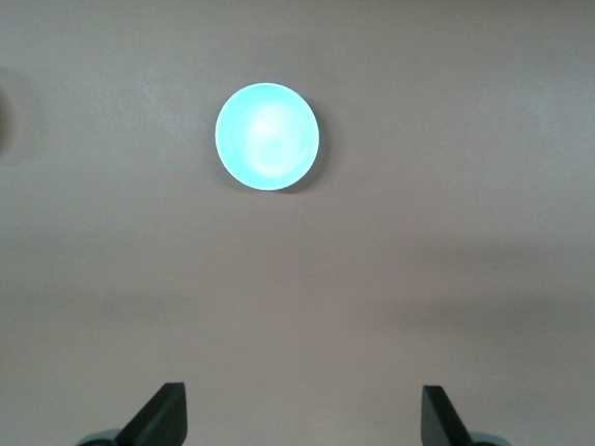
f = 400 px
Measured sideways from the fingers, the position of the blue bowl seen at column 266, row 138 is 0.070 m to the left.
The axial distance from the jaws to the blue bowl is 0.355 m.
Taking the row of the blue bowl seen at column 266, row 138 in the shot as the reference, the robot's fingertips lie below it.
